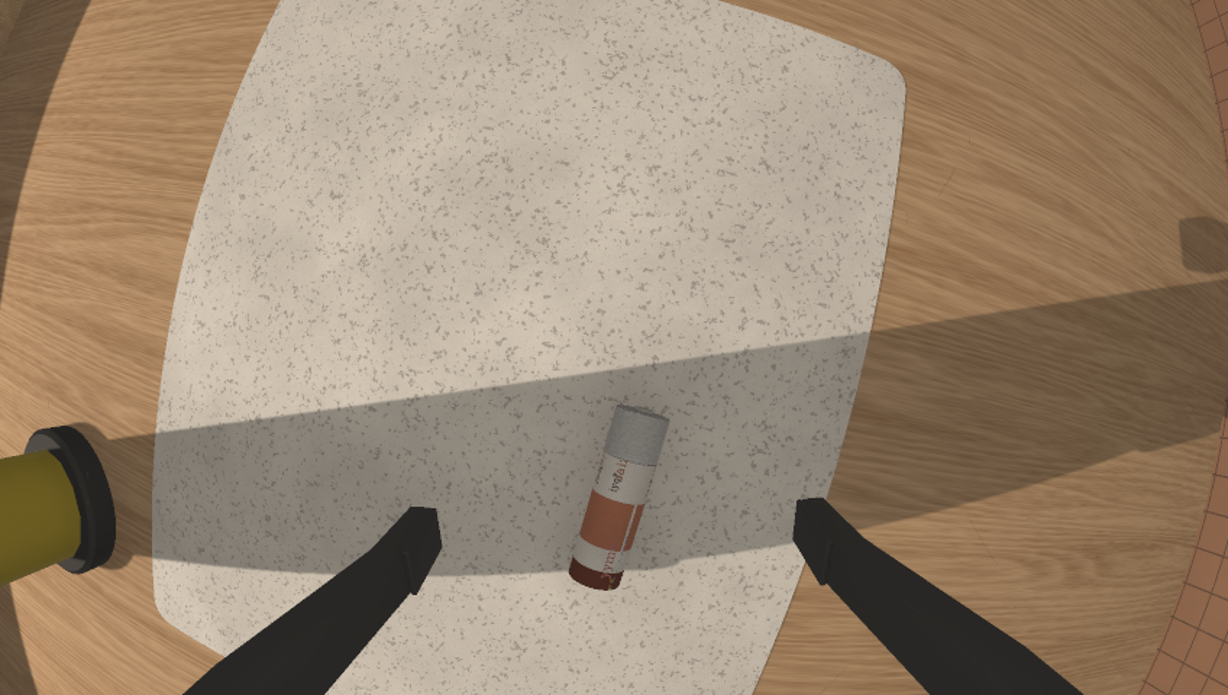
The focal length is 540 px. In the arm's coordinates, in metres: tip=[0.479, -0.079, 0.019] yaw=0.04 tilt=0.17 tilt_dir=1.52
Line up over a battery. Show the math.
Battery: pixel (617, 497)
Where the gripper would land: (613, 477)
Gap right in the image ≈ 0.002 m
Gap up in the image ≈ -0.007 m
Image right, in the arm's axes = (cos(yaw), sin(yaw)) = (cos(0.04), sin(0.04)) = (0.999, 0.040)
Image up, in the arm's axes = (-sin(yaw), cos(yaw)) = (-0.040, 0.999)
Move = gap right * image right + gap up * image up = 0.002 * (0.999, 0.040) + (-0.007) * (-0.040, 0.999) = (0.002, -0.007) m
Target = tip + move = (0.479, -0.079) + (0.002, -0.007) = (0.481, -0.086) m
Length of the move = sqrt(0.002^2 + (-0.007)^2) = 0.007 m
Already lined up (within 0.02 m)? 0.007 < 0.02, so yes
